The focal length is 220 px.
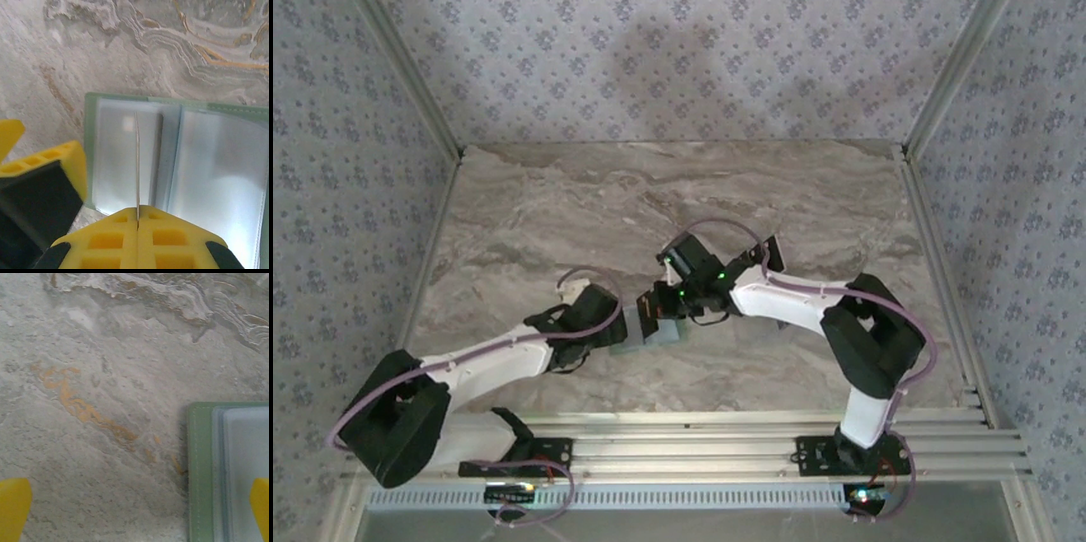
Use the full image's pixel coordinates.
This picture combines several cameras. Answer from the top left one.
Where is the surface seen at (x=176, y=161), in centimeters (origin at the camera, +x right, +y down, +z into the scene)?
(2.9, 1.9, 15.0)

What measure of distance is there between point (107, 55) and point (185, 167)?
0.109 meters

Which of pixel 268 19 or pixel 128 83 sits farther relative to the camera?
pixel 128 83

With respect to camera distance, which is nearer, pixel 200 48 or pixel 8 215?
pixel 8 215

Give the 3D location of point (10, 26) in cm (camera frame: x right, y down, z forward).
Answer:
(-14.9, -13.0, 26.1)

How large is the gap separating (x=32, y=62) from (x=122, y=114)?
143 millimetres

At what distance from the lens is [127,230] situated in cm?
7.1

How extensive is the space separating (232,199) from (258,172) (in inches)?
0.84

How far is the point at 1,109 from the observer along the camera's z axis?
29.1 centimetres

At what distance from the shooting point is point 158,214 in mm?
82

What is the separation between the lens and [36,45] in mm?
235

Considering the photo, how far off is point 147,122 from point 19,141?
0.630 ft

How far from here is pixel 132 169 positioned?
0.541 feet

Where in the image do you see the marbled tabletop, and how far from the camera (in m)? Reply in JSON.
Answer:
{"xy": [39, 68], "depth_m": 0.235}

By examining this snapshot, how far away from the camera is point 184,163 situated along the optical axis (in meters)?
0.144

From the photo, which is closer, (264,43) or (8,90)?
(264,43)

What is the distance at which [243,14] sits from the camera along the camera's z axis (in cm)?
12.1

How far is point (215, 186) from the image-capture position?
0.434 ft
